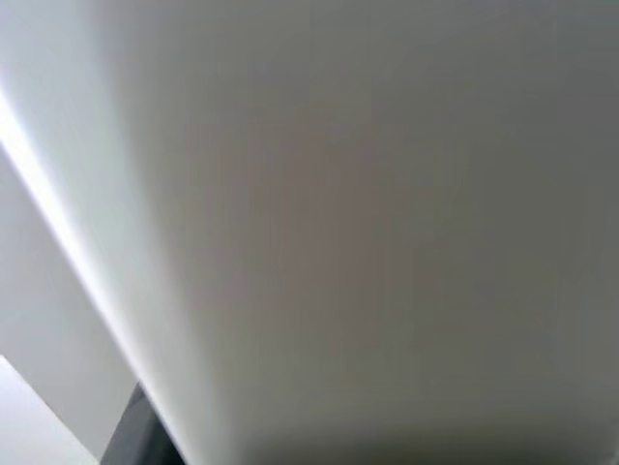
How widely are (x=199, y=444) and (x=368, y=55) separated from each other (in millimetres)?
61

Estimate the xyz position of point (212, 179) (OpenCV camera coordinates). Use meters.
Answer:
(-0.011, -0.006, 0.044)

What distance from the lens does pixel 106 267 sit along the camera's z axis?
0.171ft

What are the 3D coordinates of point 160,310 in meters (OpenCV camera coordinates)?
(-0.021, 0.011, 0.054)

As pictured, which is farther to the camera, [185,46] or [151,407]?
[151,407]

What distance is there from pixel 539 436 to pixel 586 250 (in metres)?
0.028

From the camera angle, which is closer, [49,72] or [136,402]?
[49,72]

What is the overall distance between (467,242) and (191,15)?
3.6 centimetres

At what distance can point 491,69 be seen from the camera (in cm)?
3.8

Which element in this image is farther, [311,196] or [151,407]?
[151,407]

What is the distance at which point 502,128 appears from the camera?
40mm

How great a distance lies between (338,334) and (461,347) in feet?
0.052

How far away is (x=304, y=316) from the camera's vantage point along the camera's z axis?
0.049 m

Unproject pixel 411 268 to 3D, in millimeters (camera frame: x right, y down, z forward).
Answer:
(11, 4, 45)

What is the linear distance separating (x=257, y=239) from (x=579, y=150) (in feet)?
0.115

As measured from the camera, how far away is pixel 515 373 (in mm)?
51

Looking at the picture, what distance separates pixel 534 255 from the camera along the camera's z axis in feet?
0.148

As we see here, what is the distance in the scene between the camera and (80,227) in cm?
4.9

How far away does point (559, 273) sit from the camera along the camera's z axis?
0.149ft

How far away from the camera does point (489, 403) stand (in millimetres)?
53

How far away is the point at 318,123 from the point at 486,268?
0.026m
